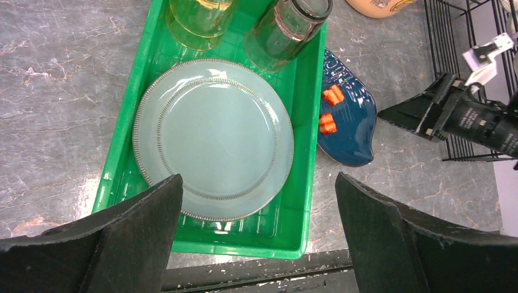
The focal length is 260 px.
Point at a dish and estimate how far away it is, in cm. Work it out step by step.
Pixel: (212, 131)
Edges: (151, 84), (277, 192)
Span in the image = √((277 − 151)² + (192 − 84)²) = 166 px
Physical span ≈ 21.8 cm
Distance = focal length × physical span ÷ span in the image = 260 × 21.8 ÷ 166 = 34.1 cm
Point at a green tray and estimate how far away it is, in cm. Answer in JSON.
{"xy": [267, 235], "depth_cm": 37.9}
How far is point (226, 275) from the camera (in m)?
0.359
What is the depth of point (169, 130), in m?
0.334
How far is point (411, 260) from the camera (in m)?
0.075
